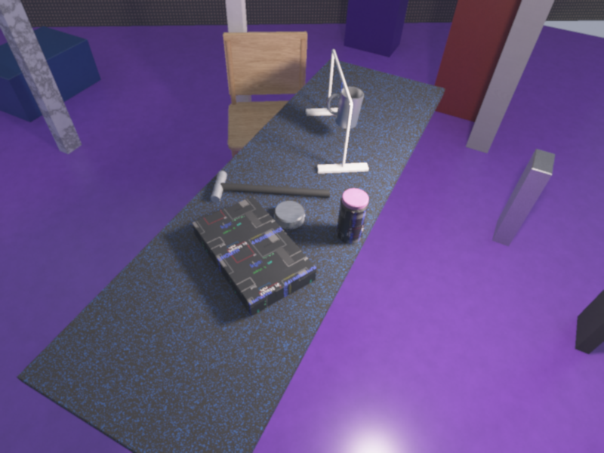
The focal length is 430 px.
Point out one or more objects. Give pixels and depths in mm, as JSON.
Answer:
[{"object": "box", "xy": [254, 254], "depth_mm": 1058}, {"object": "can", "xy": [289, 214], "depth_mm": 1177}, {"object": "mug", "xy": [344, 106], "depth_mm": 1318}, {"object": "jar", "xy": [352, 215], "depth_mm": 1073}]

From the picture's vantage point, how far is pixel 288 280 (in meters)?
1.010

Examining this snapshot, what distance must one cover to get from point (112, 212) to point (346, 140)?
66.96 inches

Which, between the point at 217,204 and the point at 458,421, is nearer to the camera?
the point at 217,204

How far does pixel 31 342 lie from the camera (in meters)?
1.908

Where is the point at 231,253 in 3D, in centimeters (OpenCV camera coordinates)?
(-17.4, 6.6, 105.9)

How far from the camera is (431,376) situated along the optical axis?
1.858 meters

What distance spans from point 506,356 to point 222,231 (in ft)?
4.949

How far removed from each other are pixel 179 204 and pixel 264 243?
5.135ft

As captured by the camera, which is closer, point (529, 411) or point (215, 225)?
point (215, 225)

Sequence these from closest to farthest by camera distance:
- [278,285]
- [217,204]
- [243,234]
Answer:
[278,285], [243,234], [217,204]

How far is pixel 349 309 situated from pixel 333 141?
926mm

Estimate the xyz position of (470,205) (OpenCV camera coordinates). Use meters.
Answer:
(1.014, -0.125, 2.580)

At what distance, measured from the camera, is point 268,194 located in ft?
4.199

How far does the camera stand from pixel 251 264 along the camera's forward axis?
40.86 inches

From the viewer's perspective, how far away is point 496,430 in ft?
5.627

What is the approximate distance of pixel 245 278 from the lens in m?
1.009

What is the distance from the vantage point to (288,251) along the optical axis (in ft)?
3.510
